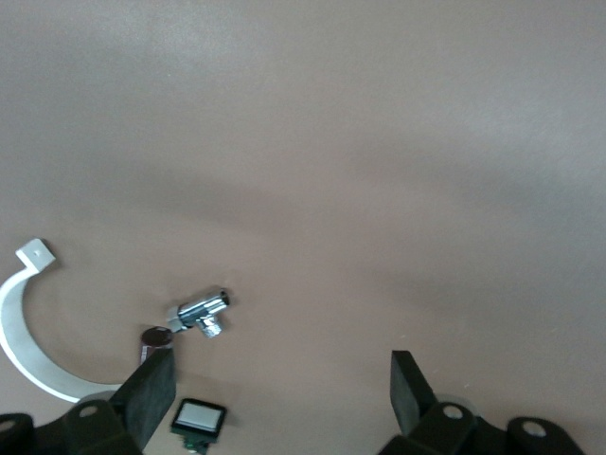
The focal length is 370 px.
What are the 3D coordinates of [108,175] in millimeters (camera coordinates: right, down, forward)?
(-174, -49, 320)

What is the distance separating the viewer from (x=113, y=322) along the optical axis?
371 mm

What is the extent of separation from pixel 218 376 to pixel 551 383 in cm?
33.1

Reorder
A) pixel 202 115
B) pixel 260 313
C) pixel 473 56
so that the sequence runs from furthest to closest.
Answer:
pixel 260 313, pixel 202 115, pixel 473 56

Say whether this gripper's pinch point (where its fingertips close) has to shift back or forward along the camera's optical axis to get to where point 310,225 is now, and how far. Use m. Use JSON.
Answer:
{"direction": "forward", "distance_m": 0.156}

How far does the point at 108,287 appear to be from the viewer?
358mm

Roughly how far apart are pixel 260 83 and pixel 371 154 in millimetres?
103

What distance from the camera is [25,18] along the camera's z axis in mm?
283

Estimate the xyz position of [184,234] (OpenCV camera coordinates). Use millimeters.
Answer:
(-111, 3, 333)

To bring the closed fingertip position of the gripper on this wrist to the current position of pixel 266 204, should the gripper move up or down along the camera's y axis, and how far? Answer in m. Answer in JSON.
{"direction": "up", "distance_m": 0.086}

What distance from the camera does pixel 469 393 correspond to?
0.36 metres

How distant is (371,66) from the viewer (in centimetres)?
27.5

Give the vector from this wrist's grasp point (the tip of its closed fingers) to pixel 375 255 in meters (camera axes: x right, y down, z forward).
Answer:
(0.072, -0.041, 0.160)

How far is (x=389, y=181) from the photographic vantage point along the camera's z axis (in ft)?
0.99

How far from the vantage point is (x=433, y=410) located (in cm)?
10.8

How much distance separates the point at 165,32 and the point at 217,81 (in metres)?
0.05

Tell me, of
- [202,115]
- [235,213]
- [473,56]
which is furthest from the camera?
[235,213]

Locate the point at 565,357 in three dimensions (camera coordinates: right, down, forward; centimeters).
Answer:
(24.4, 11.9, 34.2)

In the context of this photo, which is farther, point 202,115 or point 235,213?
point 235,213

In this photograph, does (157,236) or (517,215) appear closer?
(517,215)

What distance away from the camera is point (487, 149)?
0.942 feet

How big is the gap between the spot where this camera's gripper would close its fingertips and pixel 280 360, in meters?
0.22

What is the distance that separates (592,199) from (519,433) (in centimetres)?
27.7

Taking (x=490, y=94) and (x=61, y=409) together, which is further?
(x=61, y=409)

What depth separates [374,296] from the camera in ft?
1.11

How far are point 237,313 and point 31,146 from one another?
0.23m

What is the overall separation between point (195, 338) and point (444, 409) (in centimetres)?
30.9
